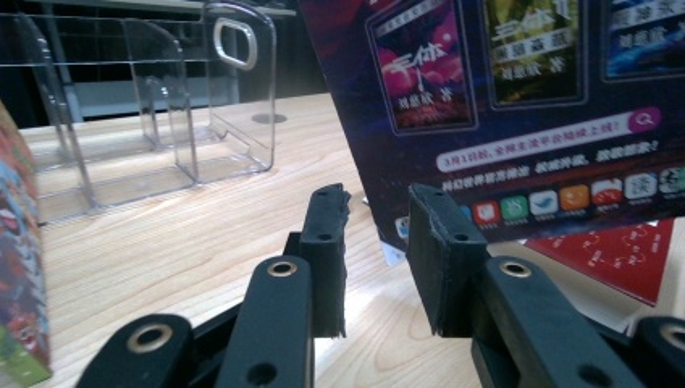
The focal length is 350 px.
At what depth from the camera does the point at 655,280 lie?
0.215 m

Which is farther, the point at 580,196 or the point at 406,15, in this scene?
the point at 580,196

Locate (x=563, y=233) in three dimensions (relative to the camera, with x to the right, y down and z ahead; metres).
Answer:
(0.120, 0.021, 0.191)

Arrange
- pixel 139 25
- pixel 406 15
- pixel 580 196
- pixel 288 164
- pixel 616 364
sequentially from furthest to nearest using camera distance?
pixel 288 164 > pixel 139 25 > pixel 580 196 > pixel 406 15 > pixel 616 364

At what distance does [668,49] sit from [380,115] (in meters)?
0.123

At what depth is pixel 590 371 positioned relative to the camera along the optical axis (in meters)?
0.047

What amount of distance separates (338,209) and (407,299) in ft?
0.507

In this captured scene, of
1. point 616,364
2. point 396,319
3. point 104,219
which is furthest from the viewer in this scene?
point 104,219

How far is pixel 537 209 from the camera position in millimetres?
187

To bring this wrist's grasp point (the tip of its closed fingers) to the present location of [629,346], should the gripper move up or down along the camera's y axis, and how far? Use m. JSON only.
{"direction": "down", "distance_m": 0.018}

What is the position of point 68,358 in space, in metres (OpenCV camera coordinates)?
(-0.133, 0.079, 0.169)

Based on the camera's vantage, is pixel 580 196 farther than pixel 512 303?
Yes

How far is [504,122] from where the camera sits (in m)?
0.171

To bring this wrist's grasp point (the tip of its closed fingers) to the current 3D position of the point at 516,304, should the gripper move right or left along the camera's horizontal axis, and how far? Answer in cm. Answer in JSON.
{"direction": "right", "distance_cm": 1.9}

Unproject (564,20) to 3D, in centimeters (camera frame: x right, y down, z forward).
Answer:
(9.4, -7.5, 14.8)

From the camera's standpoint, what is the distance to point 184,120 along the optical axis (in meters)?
0.292

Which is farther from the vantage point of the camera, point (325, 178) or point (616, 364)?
point (325, 178)

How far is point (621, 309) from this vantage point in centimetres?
23.0

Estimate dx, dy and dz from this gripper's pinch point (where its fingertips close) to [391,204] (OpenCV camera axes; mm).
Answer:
(18, -2, 85)

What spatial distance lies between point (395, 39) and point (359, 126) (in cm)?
4.5

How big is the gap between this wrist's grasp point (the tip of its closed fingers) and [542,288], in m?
0.058

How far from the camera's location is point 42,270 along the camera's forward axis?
0.210 m

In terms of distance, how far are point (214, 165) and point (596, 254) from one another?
1.095 feet

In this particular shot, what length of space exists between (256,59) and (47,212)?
212 millimetres

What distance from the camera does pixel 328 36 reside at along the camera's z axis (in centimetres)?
16.8

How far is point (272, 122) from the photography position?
13.44 inches

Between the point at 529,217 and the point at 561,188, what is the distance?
22 millimetres
